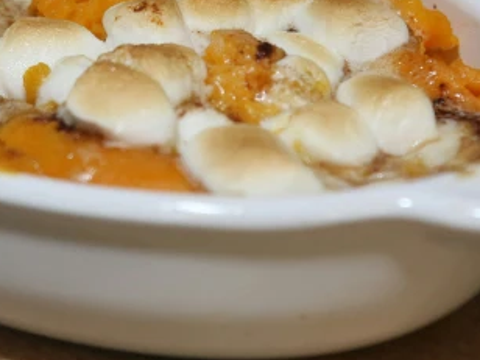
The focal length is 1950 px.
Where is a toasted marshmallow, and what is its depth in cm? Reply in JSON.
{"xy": [247, 162], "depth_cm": 35.6}
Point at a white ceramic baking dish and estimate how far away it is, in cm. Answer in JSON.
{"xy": [112, 229], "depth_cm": 34.1}
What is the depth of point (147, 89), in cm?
37.1
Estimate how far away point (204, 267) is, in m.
0.342
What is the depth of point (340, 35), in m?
0.406
